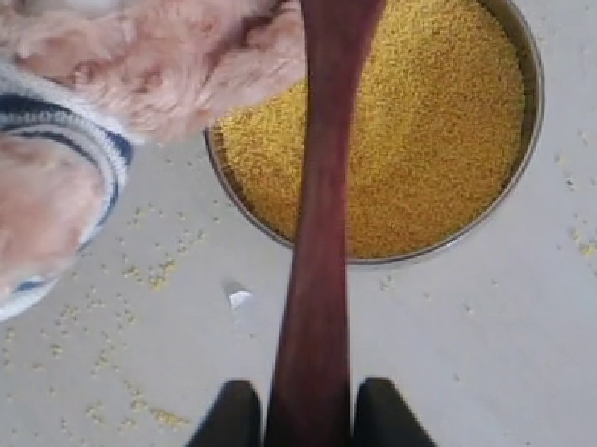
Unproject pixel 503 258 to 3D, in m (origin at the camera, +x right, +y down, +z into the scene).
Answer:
(0.095, 0.016, 0.347)

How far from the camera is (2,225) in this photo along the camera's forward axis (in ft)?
0.637

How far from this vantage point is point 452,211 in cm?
31.1

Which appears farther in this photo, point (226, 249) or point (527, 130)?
point (226, 249)

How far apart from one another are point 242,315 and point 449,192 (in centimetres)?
11.9

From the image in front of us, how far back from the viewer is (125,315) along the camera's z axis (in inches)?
14.75

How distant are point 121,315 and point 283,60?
187 mm

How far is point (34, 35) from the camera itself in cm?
22.5

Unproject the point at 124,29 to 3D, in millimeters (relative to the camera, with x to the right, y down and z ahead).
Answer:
(-52, -59, 230)

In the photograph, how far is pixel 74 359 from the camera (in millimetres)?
374

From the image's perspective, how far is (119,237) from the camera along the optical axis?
0.384 meters

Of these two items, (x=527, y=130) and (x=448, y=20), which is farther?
(x=448, y=20)

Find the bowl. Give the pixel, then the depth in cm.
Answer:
(521, 40), 30.6 cm

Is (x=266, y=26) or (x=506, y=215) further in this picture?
(x=506, y=215)

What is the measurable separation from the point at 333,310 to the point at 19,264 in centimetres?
12.3

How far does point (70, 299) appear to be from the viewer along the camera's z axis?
1.251ft

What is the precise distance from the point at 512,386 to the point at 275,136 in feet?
0.503

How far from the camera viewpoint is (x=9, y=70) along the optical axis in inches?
9.03
